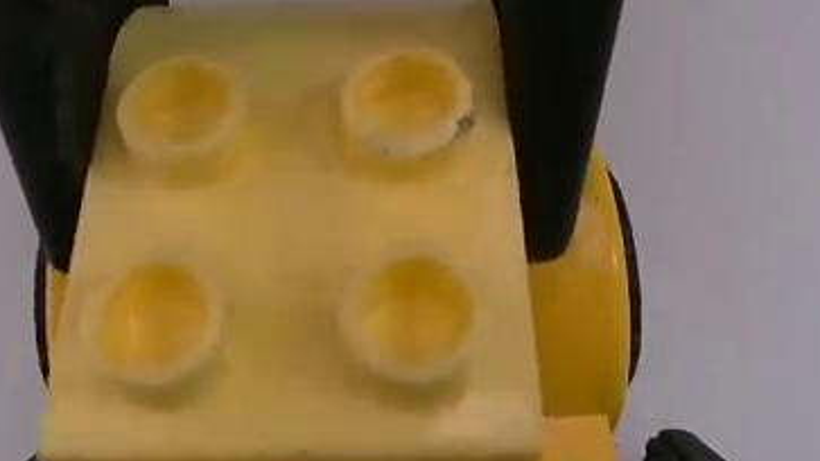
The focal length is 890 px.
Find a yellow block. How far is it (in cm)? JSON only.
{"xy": [294, 331], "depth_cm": 6.6}
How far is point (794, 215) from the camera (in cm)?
11.9
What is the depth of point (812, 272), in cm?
11.5
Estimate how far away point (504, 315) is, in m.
0.07
